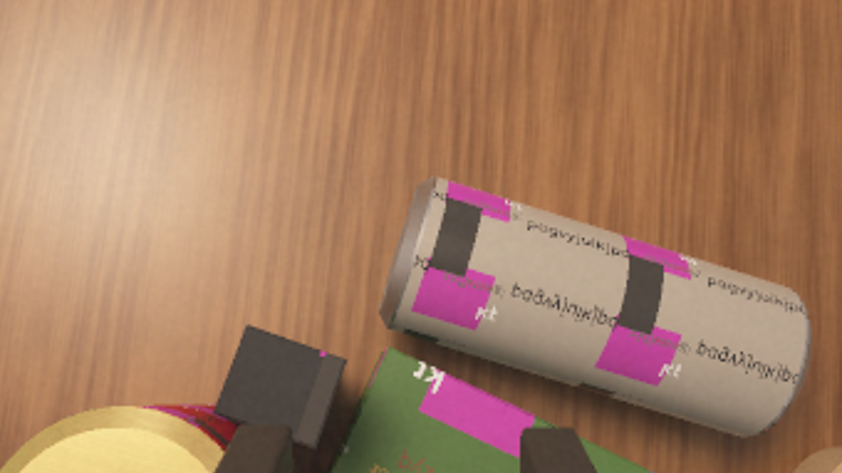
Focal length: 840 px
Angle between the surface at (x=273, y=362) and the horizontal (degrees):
0
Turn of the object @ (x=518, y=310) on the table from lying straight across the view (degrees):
16
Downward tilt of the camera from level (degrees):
77
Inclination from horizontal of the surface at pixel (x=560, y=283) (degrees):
2
